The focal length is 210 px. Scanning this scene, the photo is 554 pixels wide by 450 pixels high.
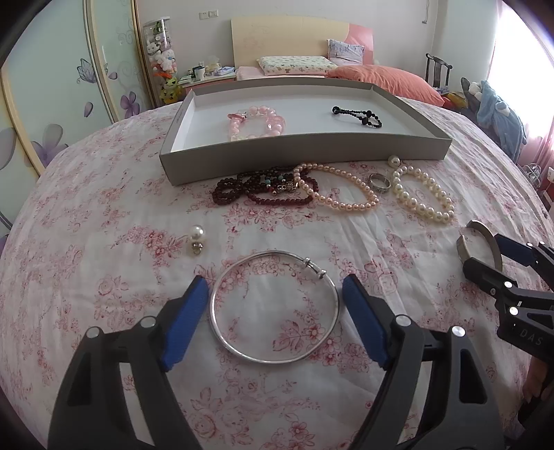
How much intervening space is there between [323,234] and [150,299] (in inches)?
4.86

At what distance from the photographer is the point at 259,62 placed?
4.878ft

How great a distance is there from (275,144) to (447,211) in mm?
172

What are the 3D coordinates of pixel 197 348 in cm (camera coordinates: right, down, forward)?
(-4.3, 6.7, 9.7)

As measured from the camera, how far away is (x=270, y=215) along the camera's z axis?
6.04 inches

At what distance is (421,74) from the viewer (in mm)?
1854

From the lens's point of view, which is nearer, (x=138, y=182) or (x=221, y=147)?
(x=221, y=147)

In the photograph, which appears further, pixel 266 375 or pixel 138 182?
pixel 138 182

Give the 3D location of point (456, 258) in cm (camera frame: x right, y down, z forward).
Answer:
(14.8, 2.6, 12.7)

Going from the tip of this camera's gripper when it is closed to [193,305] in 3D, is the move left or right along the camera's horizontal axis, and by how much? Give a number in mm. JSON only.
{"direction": "left", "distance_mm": 40}

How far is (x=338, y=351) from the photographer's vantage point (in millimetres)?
97

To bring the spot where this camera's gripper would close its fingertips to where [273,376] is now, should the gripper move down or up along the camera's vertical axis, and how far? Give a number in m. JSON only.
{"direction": "down", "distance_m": 0.042}

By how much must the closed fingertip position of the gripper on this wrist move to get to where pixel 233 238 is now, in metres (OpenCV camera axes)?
(-0.028, -0.026, 0.011)

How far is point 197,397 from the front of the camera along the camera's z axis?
0.079 metres

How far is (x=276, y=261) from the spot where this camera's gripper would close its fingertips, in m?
0.013

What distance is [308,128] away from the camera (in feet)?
0.758

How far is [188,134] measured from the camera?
0.231 metres

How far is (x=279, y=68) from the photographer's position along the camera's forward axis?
135.2 centimetres

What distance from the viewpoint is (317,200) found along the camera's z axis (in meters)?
0.163

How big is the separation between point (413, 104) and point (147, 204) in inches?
21.34

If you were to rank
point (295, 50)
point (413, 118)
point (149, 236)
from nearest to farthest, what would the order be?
point (149, 236), point (413, 118), point (295, 50)

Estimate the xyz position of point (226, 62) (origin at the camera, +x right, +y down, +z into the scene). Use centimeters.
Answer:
(-48.0, -157.6, 156.4)

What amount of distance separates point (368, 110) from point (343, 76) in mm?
1156

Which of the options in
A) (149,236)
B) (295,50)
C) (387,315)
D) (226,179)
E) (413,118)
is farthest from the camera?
(295,50)

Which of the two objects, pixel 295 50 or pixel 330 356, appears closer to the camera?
pixel 330 356

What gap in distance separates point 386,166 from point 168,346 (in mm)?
228

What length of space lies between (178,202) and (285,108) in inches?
8.05
